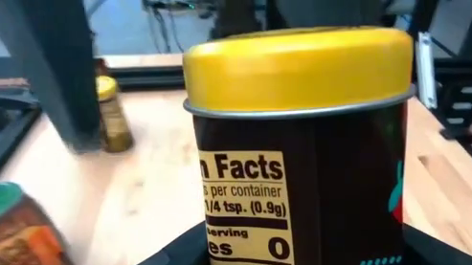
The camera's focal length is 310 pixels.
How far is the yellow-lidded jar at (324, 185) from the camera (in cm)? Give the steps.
Actual span ≈ 4.3 cm
Edges: (203, 185), (402, 185)
Span in pixels = 402 − 203 = 199 px
Distance = focal length × actual span / span in pixels = 310 × 4.3 / 199 = 6.7 cm
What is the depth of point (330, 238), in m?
0.07
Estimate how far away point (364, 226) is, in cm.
6.7
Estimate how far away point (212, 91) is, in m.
0.06
